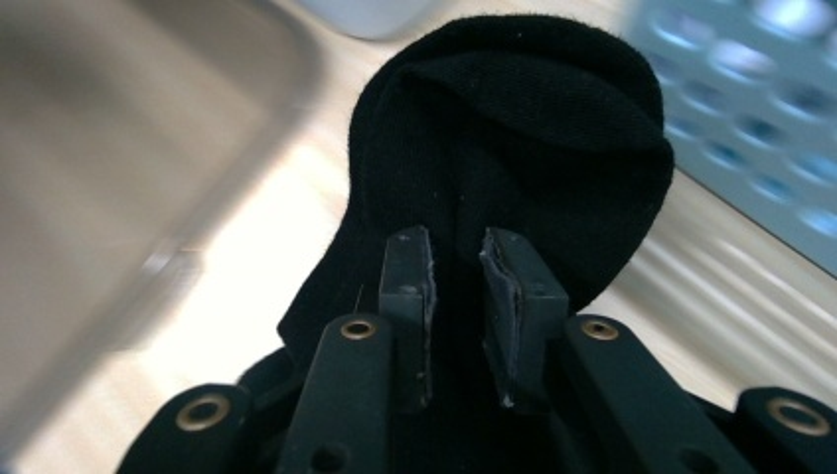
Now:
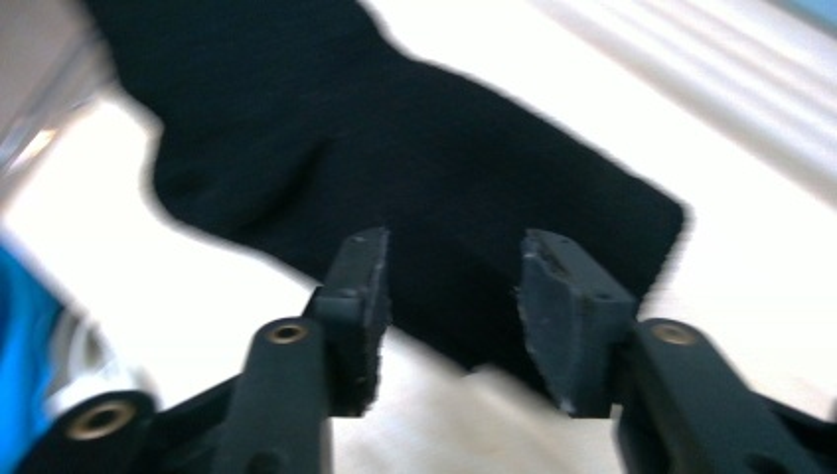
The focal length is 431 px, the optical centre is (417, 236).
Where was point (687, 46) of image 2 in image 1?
[808, 366]
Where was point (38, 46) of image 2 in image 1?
[87, 260]
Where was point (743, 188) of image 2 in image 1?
out of view
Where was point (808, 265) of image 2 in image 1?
out of view
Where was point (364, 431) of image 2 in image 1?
out of view
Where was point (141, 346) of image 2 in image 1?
out of view
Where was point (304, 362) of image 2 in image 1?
on the gripper
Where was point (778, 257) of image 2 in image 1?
out of view
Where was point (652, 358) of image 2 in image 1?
on the gripper
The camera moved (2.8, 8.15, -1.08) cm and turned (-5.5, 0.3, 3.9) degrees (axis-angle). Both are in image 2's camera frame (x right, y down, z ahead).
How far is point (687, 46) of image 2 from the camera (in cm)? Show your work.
In image 1: (808, 366)
Lens distortion: small
Without the rotation = (808, 366) rotated by (5.5, -0.3, -3.9) degrees = (802, 296)
Shift in y = 296 - 46 = 250 px
Pixels from centre = 296 - 236 = 60 px
Depth = (focal length * move down - pixels from centre * move ahead) / shift = (431 * 8.15 - 60 * (-1.08)) / 250 = (3512.65 - (-64.8)) / 250 = 3577.45 / 250 = 14.3 cm
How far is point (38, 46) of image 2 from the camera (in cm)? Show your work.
In image 1: (87, 260)
Lens distortion: small
Without the rotation = (87, 260) rotated by (5.5, -0.3, -3.9) degrees = (85, 241)
Shift in y = 241 - 46 = 195 px
Pixels from centre = 241 - 236 = 5 px
Depth = (focal length * move down - pixels from centre * move ahead) / shift = (431 * 8.15 - 5 * (-1.08)) / 195 = (3512.65 - (-5.4)) / 195 = 3518.05 / 195 = 18.0 cm
